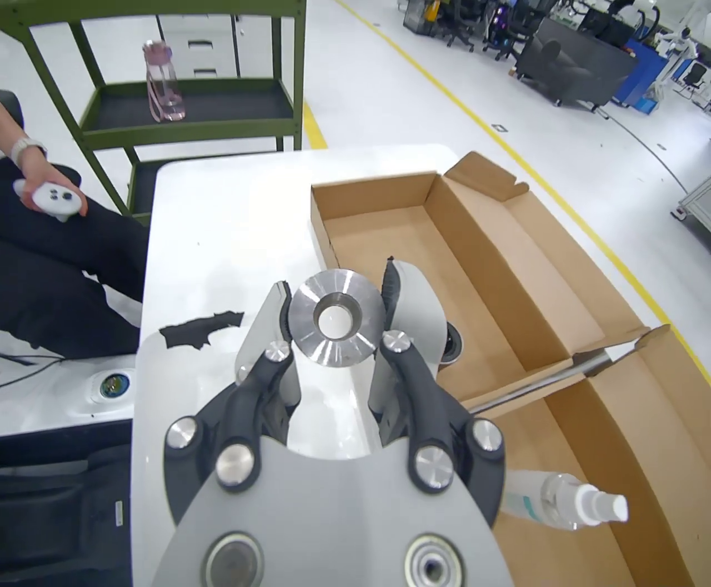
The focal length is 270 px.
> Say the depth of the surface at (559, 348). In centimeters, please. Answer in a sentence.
The camera sees the surface at (559, 348) at a depth of 27.9 centimeters.
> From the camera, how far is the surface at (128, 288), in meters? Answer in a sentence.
Seen from the camera, the surface at (128, 288) lies at a depth of 0.610 meters.
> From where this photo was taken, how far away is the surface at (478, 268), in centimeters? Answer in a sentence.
In camera coordinates, the surface at (478, 268) has a depth of 37.3 centimeters.
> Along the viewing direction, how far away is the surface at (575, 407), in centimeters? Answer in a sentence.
The surface at (575, 407) sits 26.8 centimeters from the camera.
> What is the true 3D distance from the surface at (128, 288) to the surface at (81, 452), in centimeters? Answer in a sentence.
The surface at (128, 288) and the surface at (81, 452) sit about 34.9 centimeters from each other.
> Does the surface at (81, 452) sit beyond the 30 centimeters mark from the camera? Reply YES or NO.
YES
